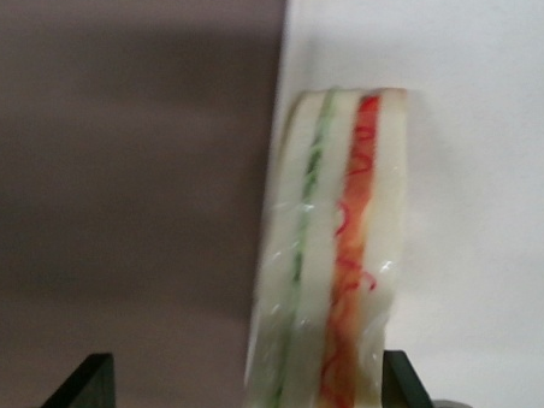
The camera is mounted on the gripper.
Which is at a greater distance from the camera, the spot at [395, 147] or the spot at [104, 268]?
the spot at [104, 268]
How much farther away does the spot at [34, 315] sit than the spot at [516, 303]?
6 centimeters
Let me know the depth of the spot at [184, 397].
29 centimeters
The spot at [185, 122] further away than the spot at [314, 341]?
yep
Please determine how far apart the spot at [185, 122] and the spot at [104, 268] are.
10 centimeters
